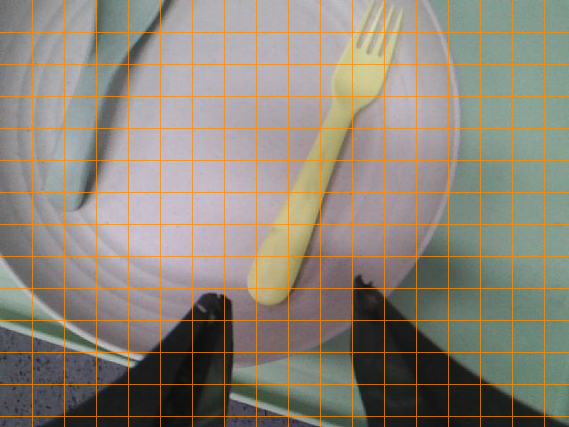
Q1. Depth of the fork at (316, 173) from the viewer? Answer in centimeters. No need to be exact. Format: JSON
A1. {"value_cm": 22}

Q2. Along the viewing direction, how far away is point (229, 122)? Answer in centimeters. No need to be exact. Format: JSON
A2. {"value_cm": 22}

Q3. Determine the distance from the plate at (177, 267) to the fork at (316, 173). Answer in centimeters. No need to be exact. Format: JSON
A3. {"value_cm": 8}

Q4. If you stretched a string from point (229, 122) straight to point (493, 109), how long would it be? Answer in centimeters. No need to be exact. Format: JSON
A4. {"value_cm": 14}

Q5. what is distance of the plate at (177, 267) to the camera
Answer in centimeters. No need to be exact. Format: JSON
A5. {"value_cm": 22}

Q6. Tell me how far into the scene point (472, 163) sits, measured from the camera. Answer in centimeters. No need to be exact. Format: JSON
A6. {"value_cm": 24}

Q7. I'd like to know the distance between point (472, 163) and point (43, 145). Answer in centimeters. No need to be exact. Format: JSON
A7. {"value_cm": 22}

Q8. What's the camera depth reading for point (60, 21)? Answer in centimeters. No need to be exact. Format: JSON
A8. {"value_cm": 22}

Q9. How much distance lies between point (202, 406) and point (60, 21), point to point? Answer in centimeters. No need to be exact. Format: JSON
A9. {"value_cm": 20}

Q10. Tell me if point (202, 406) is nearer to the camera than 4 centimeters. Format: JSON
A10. {"value": false}

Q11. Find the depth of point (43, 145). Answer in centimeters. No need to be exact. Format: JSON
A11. {"value_cm": 21}

